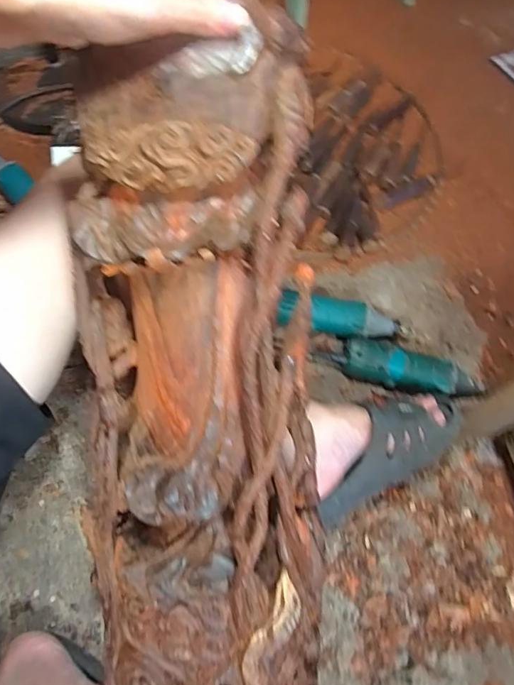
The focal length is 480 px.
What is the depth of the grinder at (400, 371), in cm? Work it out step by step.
Opposite edges: (342, 351), (482, 390)
True span: about 20.7 cm
Span in pixels = sqrt((482 - 342)^2 + (390 - 351)^2) = 145 px
Depth = focal length * true span / span in pixels = 480 * 20.7 / 145 = 68.5 cm
